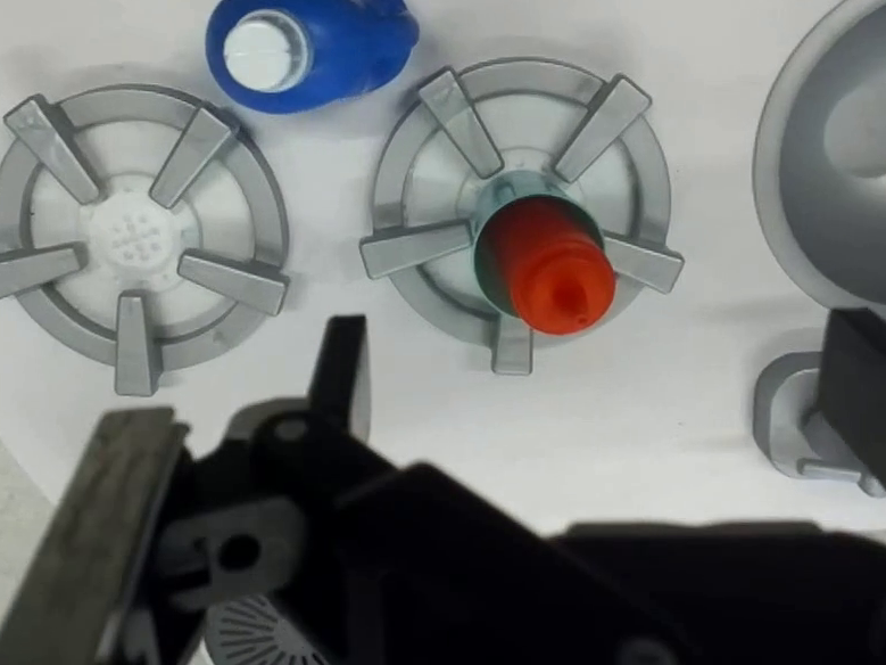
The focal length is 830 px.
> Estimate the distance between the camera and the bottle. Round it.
around 10 inches
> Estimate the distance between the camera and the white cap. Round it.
around 9 inches
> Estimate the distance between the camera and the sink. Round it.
around 14 inches
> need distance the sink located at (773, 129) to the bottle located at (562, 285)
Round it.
around 6 inches
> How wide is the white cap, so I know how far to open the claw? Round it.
around 1 inch
